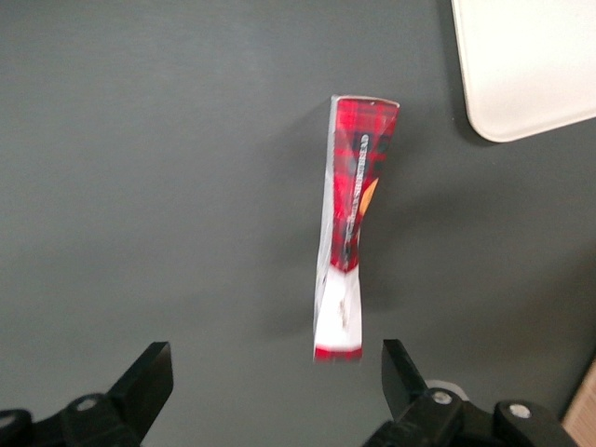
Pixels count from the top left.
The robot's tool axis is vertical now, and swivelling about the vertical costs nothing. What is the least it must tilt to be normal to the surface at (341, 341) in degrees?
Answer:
3
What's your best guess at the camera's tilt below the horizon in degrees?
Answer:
70
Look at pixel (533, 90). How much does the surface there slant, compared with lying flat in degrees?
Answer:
2
